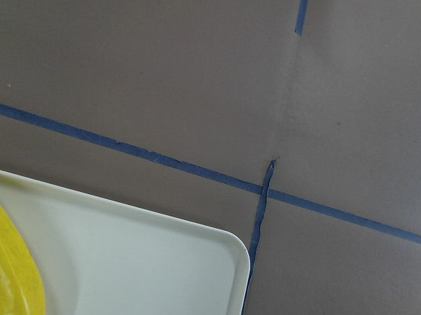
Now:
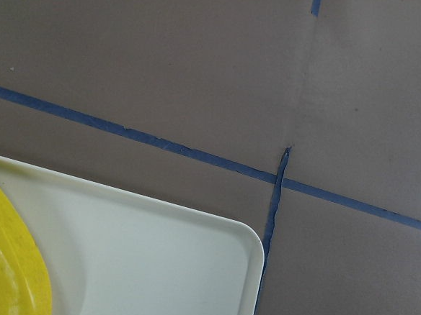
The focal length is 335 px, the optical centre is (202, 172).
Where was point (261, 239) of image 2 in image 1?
[247, 248]
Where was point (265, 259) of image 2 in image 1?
[251, 266]
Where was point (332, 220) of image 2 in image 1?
[316, 229]
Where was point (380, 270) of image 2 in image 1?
[362, 277]
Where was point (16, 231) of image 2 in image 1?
[11, 242]
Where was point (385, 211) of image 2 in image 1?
[366, 220]
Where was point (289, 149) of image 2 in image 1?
[274, 161]
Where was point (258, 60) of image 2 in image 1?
[244, 76]
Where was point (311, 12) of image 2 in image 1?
[295, 31]
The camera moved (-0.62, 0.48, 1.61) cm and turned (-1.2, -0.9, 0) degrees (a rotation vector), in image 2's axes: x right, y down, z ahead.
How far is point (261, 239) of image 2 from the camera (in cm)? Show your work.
Same point in image 1: (247, 248)
Lens distortion: small
Without the rotation = (247, 248) rotated by (1.2, 0.9, 0) degrees = (252, 241)
Disparity in x = 252 − 261 = -9 px, too small to triangulate
Depth by eye ≈ 34.2 cm
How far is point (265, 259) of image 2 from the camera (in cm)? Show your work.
Same point in image 1: (251, 266)
Lens distortion: small
Without the rotation = (251, 266) rotated by (1.2, 0.9, 0) degrees = (256, 259)
Disparity in x = 256 − 265 = -9 px, too small to triangulate
Depth by eye ≈ 34.0 cm
